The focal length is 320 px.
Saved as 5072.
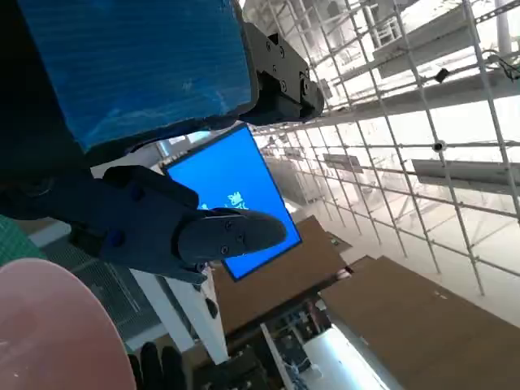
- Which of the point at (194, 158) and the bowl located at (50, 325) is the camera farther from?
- My answer is the point at (194, 158).
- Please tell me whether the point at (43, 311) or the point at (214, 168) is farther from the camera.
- That would be the point at (214, 168).
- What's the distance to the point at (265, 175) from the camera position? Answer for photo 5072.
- About 104.7 cm.
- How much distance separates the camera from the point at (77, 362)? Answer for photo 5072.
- Estimated at 31.8 cm.
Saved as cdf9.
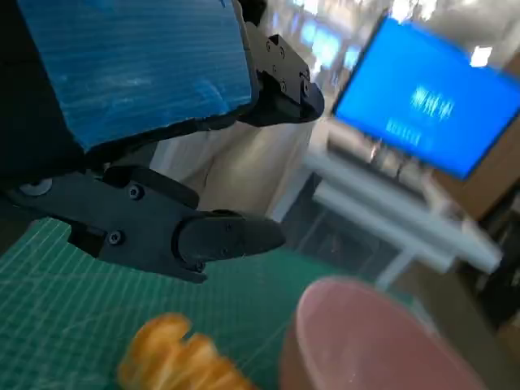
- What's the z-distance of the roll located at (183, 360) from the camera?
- Somewhere near 22.3 cm.
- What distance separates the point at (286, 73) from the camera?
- Depth: 10.9 cm.
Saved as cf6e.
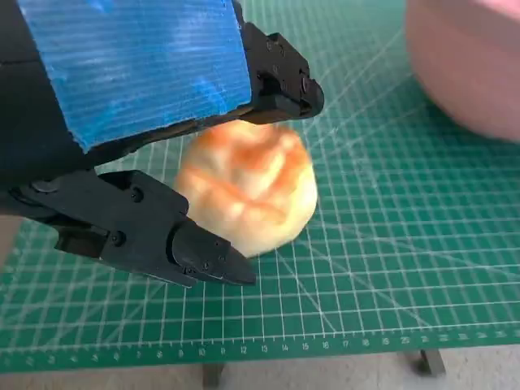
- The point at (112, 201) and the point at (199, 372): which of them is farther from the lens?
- The point at (199, 372) is further.
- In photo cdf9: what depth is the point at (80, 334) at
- I'd estimate 24.7 cm.
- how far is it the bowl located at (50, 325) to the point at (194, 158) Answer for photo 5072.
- About 71.6 cm, straight-line.
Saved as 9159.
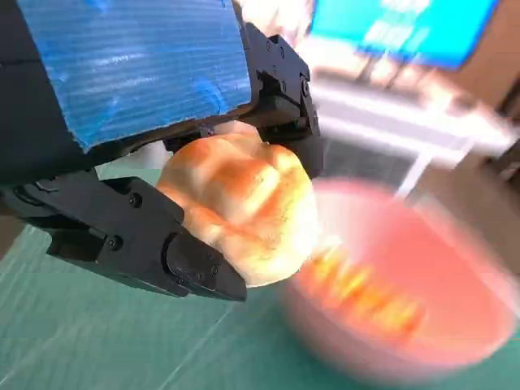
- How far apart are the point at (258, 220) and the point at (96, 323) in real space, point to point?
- Close to 20.9 cm.
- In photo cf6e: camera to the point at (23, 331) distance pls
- Estimated at 14.4 cm.
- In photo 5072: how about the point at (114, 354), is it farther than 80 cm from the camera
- No.
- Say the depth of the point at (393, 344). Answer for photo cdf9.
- The point at (393, 344) sits about 32.1 cm away.
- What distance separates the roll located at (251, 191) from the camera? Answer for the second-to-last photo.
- Roughly 14.3 cm from the viewpoint.
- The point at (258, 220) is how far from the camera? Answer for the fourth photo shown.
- About 11.9 cm.
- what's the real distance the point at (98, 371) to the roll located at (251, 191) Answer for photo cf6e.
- Looks like 10.3 cm.
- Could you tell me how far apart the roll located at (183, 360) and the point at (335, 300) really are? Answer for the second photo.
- My estimate is 15.7 cm.
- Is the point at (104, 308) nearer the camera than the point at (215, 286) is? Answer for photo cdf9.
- Yes.
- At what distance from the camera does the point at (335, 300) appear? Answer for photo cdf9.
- About 31.1 cm.
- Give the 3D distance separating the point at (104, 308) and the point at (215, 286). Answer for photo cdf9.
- Somewhere around 12.4 cm.
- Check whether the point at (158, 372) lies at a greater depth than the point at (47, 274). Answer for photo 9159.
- No.
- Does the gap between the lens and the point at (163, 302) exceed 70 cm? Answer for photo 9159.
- No.
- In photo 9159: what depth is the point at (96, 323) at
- It's 25.4 cm away.
